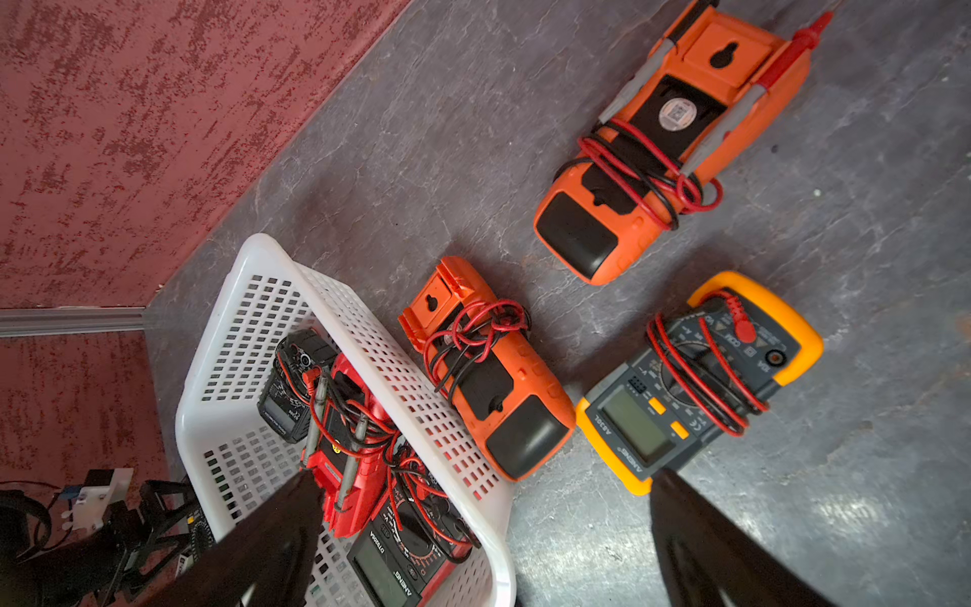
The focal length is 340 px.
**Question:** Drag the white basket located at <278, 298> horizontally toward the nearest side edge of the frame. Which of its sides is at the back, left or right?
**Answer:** right

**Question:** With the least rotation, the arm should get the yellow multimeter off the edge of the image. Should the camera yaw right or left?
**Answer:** left

